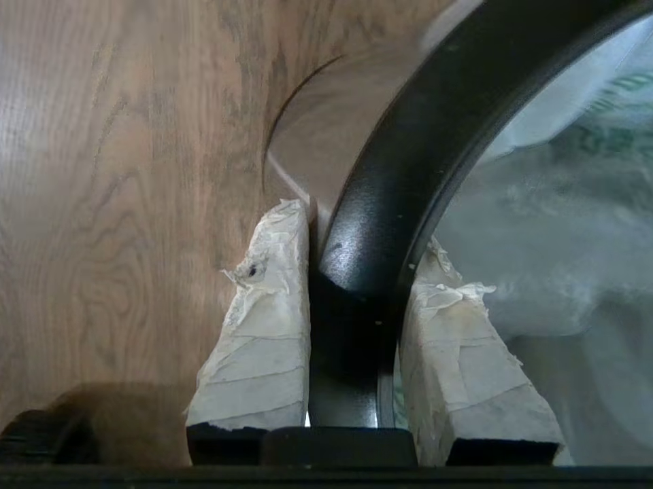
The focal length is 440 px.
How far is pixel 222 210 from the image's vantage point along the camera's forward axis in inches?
16.59

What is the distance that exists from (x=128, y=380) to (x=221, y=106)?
29.8 centimetres

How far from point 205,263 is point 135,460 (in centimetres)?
24.8

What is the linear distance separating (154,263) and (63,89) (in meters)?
0.173

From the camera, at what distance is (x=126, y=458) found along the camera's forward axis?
18.91 inches

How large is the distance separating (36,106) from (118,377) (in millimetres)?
274

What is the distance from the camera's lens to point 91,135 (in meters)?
0.387

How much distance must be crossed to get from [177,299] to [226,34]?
0.254 meters

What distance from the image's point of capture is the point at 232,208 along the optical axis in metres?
0.422

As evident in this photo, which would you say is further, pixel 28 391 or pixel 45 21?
pixel 28 391

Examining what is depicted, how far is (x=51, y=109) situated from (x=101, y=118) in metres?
0.042

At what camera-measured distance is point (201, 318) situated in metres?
0.447

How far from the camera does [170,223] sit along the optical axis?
0.417m

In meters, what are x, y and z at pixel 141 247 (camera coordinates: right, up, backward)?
(-0.180, -0.003, -0.420)

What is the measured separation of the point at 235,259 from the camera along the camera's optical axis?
436mm

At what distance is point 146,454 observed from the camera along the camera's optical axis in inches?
18.98

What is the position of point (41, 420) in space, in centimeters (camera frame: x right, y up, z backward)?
(-27.0, -16.7, -40.3)

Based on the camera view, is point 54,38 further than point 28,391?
No

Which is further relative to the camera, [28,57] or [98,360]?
[98,360]

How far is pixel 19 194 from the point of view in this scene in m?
0.391

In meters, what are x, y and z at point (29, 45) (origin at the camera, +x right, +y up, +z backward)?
(-0.252, 0.169, -0.362)
